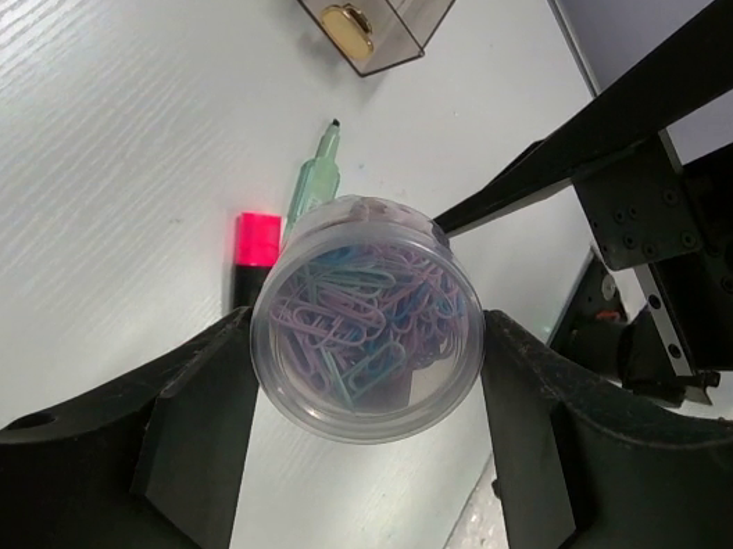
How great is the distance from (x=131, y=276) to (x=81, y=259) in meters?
0.026

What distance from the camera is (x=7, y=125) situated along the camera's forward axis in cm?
26.1

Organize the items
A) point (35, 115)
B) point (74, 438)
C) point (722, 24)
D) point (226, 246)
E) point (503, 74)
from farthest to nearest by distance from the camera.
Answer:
1. point (503, 74)
2. point (226, 246)
3. point (35, 115)
4. point (722, 24)
5. point (74, 438)

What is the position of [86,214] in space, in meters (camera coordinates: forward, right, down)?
(0.285, -0.144, -0.031)

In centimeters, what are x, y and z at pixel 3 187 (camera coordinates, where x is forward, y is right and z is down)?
(26.2, -17.1, -4.1)

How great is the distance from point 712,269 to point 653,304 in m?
0.029

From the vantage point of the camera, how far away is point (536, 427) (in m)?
0.091

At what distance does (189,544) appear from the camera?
9.9cm

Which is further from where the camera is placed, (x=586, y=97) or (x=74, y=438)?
(x=586, y=97)

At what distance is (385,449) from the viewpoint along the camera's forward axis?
0.423 meters

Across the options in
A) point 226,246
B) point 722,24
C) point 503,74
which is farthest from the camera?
point 503,74

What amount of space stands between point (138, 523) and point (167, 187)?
10.12 inches

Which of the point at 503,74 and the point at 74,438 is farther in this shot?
the point at 503,74

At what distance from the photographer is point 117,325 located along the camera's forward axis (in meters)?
0.297

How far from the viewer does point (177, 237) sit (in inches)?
12.38

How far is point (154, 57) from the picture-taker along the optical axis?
0.300 meters

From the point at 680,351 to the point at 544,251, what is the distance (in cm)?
36.0

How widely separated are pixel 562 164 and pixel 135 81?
0.782 ft

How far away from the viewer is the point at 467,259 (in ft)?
1.552

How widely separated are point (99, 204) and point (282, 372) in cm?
20.1

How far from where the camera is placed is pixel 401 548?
0.439 m

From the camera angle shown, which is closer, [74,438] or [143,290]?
[74,438]

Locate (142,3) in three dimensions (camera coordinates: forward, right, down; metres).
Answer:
(0.295, -0.122, -0.147)
